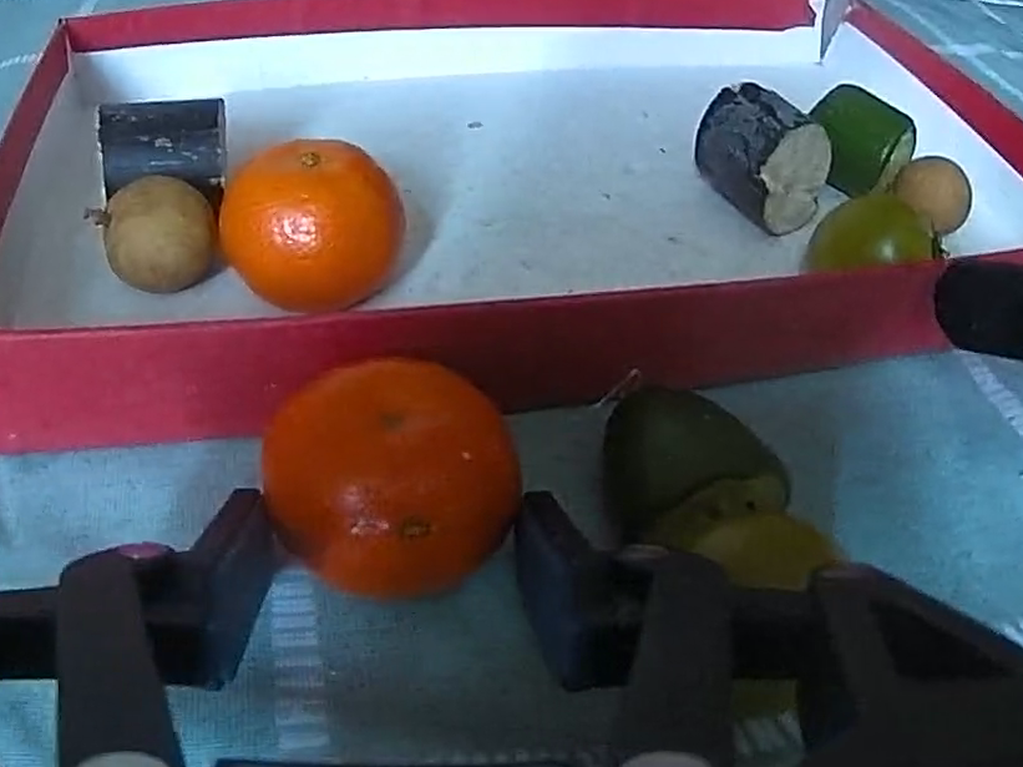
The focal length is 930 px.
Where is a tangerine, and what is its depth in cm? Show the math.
Position in the image: (313, 226)
Edge pixels: (218, 225), (405, 225)
Size in the image = 405 - 218 = 187 px
Actual size ~ 4.3 cm
Distance = focal length * actual size / size in the image = 930 * 4.3 / 187 = 21.4 cm
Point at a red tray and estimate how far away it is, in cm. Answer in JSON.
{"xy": [141, 381], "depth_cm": 17.2}
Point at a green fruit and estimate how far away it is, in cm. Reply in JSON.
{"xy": [684, 462], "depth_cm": 15.2}
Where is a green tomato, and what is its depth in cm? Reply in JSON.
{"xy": [870, 232], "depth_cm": 20.9}
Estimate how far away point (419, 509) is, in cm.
13.6
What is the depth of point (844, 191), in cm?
27.3
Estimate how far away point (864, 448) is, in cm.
18.7
